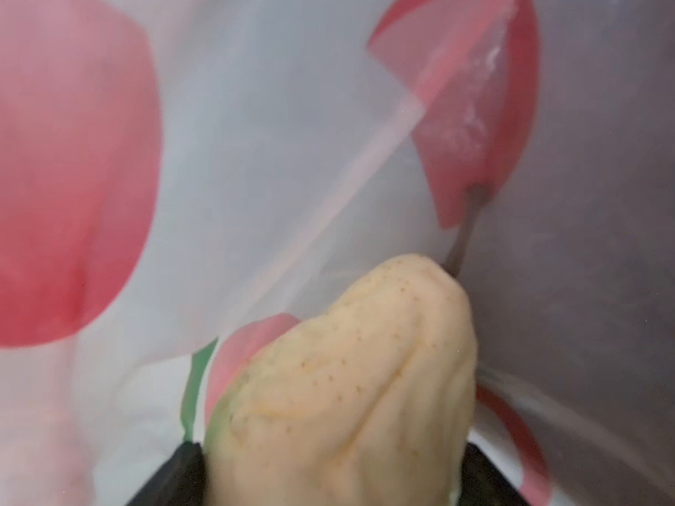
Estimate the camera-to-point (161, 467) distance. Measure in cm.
approximately 8 cm

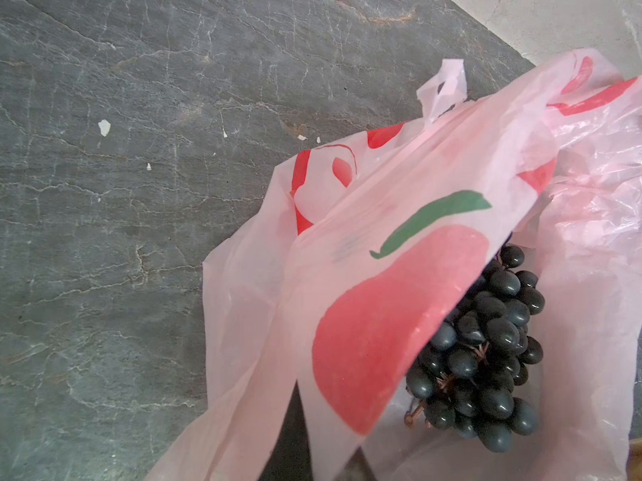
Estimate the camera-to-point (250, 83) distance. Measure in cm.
approximately 20 cm

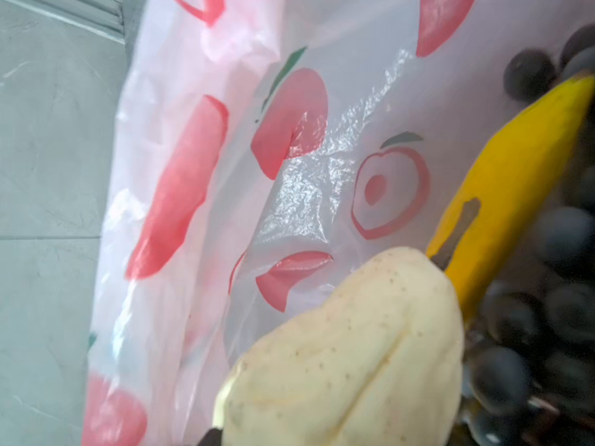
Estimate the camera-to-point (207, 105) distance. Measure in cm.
approximately 12 cm

